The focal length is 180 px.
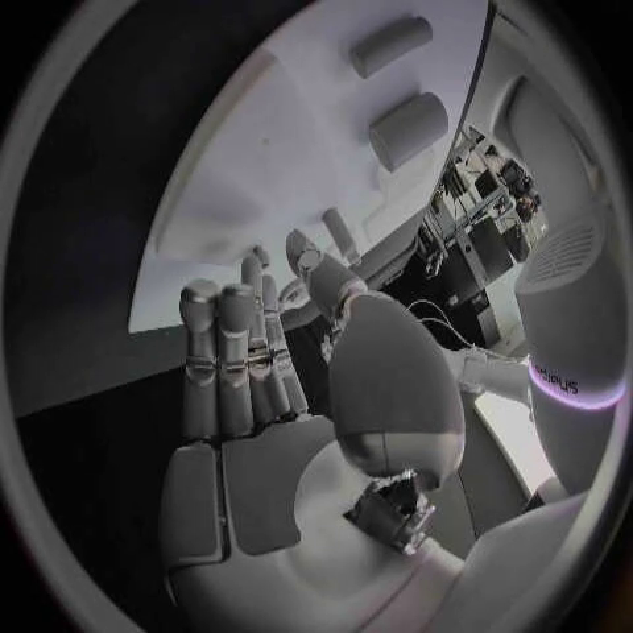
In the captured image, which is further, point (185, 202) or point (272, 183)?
point (272, 183)

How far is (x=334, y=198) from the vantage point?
0.159 metres

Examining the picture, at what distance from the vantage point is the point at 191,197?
0.248ft

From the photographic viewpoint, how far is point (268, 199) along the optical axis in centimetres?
11.4

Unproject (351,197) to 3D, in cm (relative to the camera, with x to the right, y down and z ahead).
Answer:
(4.4, -10.5, 17.6)

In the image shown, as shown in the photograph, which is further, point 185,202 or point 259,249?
point 259,249

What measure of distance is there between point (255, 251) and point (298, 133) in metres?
0.087

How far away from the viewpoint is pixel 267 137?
0.076m

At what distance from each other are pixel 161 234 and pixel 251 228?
0.066 meters

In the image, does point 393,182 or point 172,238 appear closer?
point 172,238

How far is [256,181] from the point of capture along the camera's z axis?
0.096 metres

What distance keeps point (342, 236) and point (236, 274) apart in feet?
0.383

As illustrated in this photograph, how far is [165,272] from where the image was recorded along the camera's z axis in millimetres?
113

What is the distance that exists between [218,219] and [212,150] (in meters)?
0.040

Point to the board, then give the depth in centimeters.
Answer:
[263,173], 9.4 centimeters

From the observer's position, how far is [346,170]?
0.137 meters

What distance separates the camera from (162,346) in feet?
0.701

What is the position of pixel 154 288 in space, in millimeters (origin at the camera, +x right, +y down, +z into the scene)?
(-136, -19, 116)
